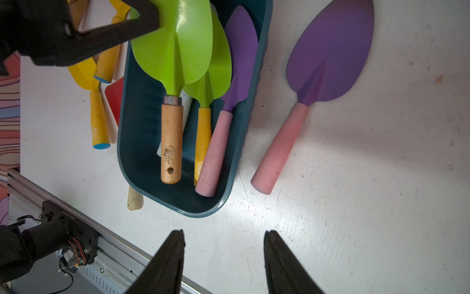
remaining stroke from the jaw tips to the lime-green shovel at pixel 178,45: 12.9 centimeters
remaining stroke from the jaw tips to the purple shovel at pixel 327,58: 14.1 centimeters
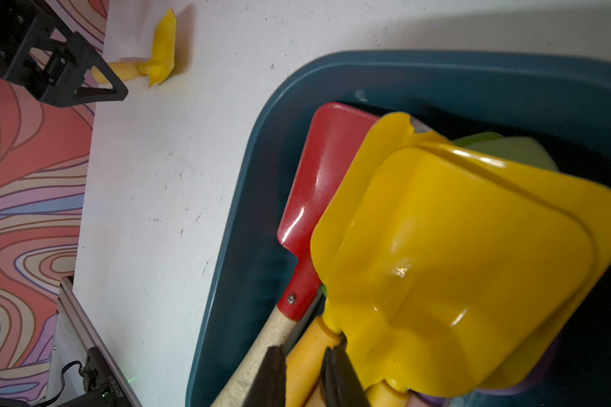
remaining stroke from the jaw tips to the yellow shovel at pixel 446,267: 1.5 centimeters
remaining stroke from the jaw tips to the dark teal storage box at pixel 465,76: 3.6 centimeters
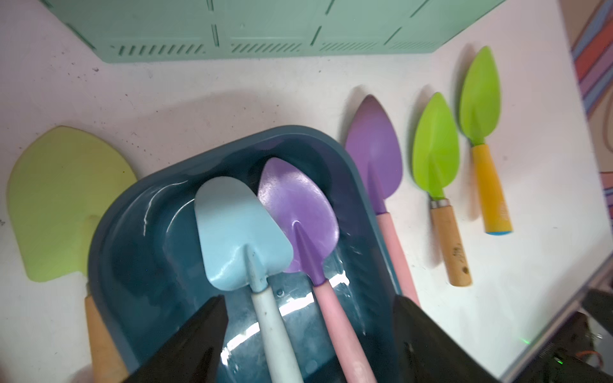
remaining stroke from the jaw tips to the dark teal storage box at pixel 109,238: 2.8 centimeters
